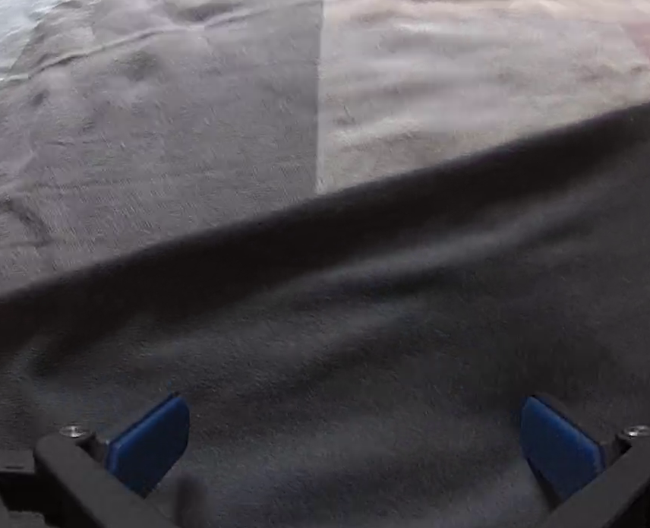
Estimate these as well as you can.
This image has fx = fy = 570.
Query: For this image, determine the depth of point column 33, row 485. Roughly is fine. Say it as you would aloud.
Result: eighty-five millimetres
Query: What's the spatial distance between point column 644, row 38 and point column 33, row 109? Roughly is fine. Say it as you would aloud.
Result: three hundred sixty-three millimetres
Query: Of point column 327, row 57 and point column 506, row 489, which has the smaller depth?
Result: point column 506, row 489
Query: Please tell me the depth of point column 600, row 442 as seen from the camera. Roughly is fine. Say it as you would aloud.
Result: ninety-nine millimetres
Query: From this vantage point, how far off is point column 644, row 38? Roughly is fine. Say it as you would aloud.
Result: two hundred sixty-one millimetres
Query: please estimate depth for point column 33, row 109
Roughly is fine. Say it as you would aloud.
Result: three hundred eight millimetres
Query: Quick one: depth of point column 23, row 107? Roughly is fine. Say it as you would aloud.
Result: three hundred thirteen millimetres
